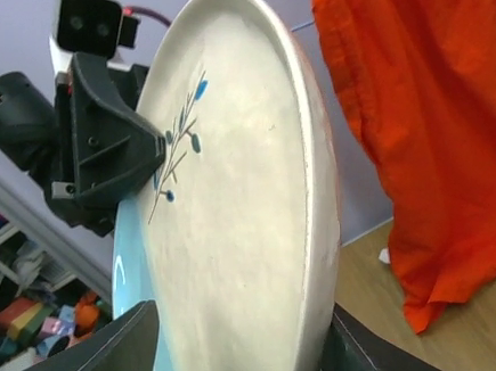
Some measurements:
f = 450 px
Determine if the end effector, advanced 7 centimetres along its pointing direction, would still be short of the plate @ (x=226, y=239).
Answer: No.
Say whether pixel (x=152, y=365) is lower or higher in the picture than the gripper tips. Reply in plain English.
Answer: Pixel (x=152, y=365) is lower in the picture.
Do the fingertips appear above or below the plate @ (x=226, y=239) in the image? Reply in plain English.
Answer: The fingertips appear below the plate @ (x=226, y=239) in the image.
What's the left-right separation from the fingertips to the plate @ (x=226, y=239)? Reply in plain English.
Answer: Approximately 0.4 centimetres left.
